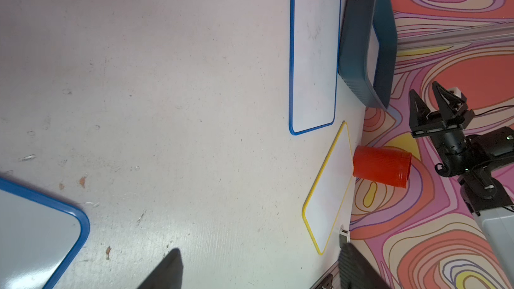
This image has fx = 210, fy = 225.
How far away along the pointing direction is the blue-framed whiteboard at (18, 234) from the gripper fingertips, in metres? Approximately 0.036 m.
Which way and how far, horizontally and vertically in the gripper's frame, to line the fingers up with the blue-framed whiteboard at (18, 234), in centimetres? Left: 15.6 cm, down: 2.6 cm.
